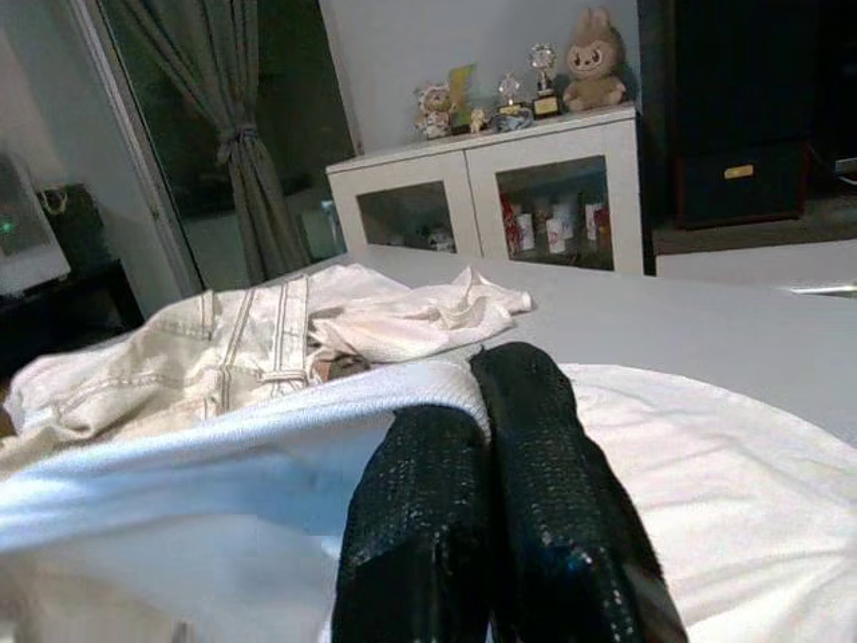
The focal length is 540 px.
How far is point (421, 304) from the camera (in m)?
0.724
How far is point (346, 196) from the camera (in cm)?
143.5
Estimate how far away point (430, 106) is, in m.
1.607
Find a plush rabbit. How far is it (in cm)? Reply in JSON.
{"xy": [593, 56], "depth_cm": 139.7}
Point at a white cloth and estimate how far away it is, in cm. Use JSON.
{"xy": [218, 354], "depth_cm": 61.8}
